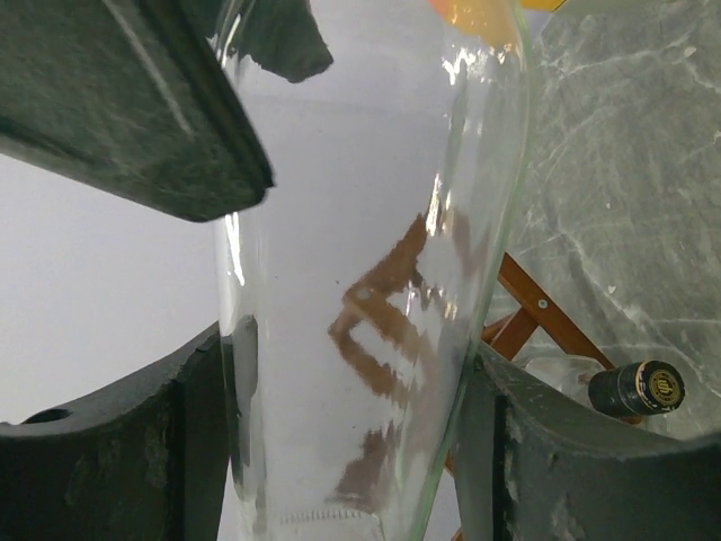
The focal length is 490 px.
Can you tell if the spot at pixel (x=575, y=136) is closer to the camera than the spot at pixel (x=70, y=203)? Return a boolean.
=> True
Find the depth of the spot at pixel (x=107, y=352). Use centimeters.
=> 58.2
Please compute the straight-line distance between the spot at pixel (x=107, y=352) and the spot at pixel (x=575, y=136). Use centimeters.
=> 58.1
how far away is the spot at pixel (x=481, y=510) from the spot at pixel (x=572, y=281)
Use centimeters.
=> 42.3
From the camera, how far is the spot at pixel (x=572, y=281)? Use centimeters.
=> 48.4
